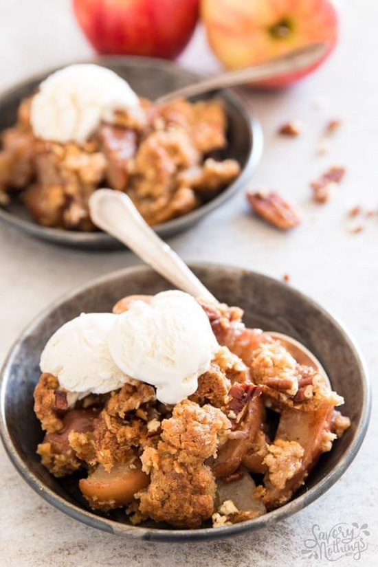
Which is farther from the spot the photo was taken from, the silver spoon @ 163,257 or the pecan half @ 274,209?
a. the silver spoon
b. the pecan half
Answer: b. the pecan half
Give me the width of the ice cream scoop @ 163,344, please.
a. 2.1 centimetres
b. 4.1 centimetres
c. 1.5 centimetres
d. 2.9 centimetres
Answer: b. 4.1 centimetres
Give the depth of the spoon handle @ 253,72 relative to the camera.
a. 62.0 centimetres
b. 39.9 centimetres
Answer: a. 62.0 centimetres
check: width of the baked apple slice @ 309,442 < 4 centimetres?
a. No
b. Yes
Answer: b. Yes
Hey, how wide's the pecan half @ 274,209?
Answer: 1.5 centimetres.
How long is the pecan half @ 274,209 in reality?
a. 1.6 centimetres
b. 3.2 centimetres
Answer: b. 3.2 centimetres
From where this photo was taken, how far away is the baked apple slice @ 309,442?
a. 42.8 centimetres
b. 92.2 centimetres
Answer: a. 42.8 centimetres
